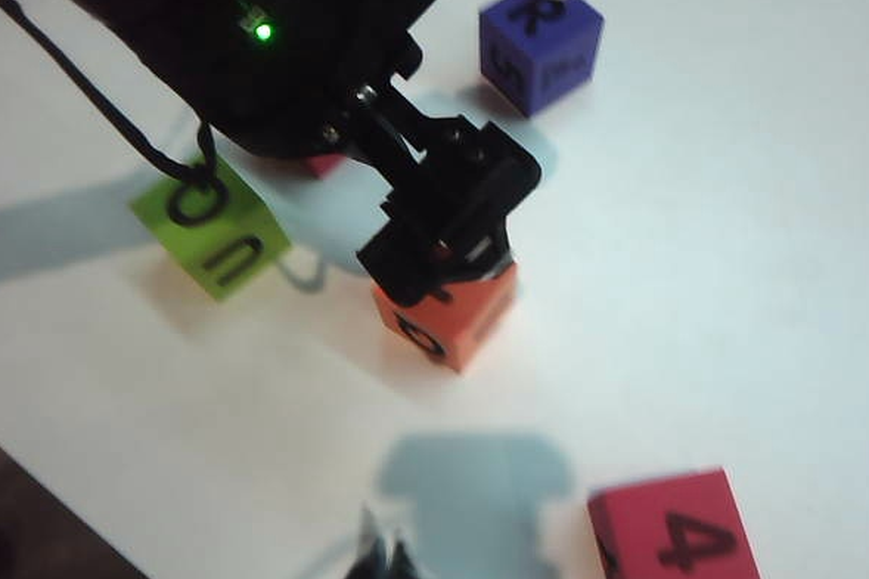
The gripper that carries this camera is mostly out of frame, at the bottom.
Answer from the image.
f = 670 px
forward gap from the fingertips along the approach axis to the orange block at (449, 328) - 191 mm.
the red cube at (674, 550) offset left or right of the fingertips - 95 mm to the right.
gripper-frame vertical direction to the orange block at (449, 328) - Down.
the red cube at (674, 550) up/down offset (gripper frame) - 143 mm down.
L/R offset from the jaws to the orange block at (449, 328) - 5 mm to the right.
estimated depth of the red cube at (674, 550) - 266 mm.
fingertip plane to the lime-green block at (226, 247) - 239 mm.
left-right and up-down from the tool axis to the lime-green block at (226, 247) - 110 mm to the left, 76 mm down.
